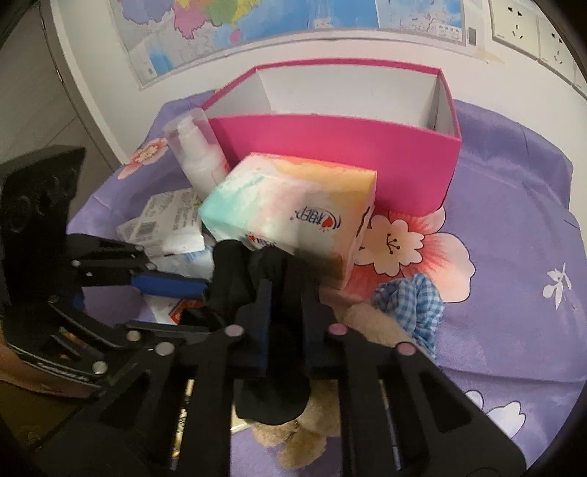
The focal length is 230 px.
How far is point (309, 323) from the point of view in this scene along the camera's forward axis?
3.36 inches

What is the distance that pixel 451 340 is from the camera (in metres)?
0.117

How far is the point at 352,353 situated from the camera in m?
0.065

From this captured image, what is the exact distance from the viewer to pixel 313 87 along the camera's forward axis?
0.968 ft

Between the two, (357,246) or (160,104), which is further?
(160,104)

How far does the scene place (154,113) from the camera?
2.168ft

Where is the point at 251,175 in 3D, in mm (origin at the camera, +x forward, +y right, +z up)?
(187, -29, 48)

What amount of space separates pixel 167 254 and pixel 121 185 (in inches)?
13.57

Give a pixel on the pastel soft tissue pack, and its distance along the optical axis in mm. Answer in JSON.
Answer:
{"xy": [294, 208], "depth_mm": 154}

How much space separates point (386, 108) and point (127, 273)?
0.356 meters

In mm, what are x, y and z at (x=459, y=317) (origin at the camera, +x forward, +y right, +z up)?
(124, 132, -65)

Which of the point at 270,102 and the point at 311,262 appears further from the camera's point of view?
the point at 270,102

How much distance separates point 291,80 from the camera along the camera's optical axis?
11.75 inches

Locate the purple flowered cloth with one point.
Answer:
(514, 220)

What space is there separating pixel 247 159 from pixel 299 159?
52mm

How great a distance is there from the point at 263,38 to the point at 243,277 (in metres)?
0.420

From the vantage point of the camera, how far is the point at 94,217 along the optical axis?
1.148 feet

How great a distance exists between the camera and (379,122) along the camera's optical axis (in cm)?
13.2

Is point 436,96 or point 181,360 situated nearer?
point 181,360
